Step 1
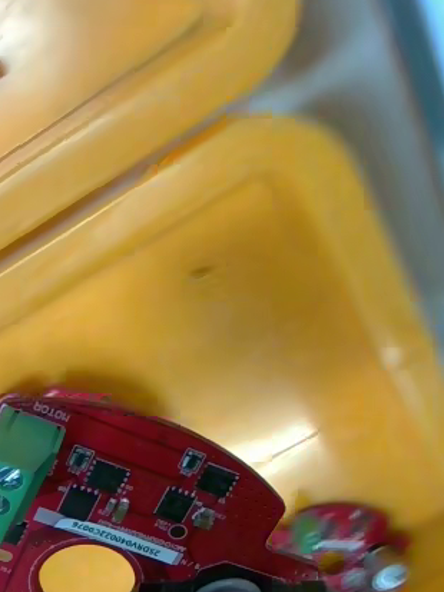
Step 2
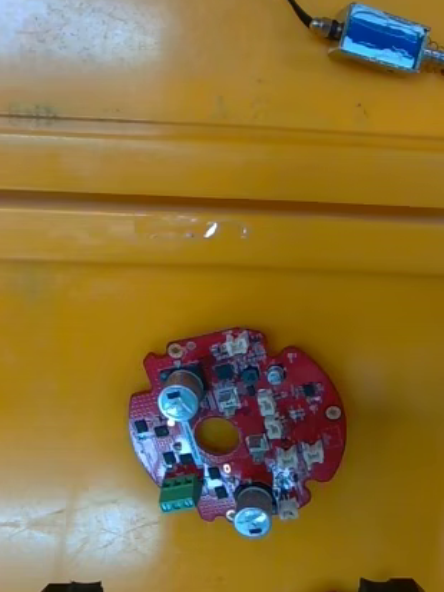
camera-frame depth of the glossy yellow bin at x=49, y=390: 23.6 cm
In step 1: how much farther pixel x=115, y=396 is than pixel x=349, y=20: 5.0 cm
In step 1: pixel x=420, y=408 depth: 19.1 cm
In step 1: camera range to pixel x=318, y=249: 23.4 cm
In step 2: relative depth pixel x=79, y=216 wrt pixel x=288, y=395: -7.2 cm
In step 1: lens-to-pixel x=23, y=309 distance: 16.5 cm
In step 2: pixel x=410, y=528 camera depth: 26.5 cm
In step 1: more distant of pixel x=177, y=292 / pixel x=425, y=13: Pixel x=177, y=292
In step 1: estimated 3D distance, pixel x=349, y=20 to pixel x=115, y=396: 17.8 cm
